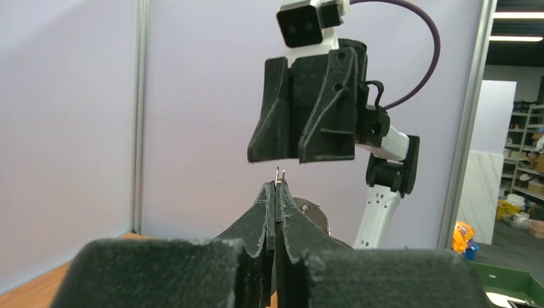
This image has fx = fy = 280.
Depth check: is pixel x=93, y=99 in front of pixel x=471, y=213 from the camera's point of view? (yes/no)
Answer: yes
Can you tell how far pixel x=479, y=132 is from the camera? Tell me briefly.
Answer: Approximately 3376 mm.
If you measured straight from pixel x=18, y=53 to pixel x=119, y=224 with a ruler, what would you get? Tell me briefly.
Answer: ~583 mm
Guess how far pixel x=18, y=53 is from the lens. Tell me briefly.
Answer: Pixel x=18, y=53 sits about 608 mm away.
which is deeper pixel x=119, y=224 or pixel x=486, y=185
Tell me briefly.
Answer: My answer is pixel x=486, y=185.
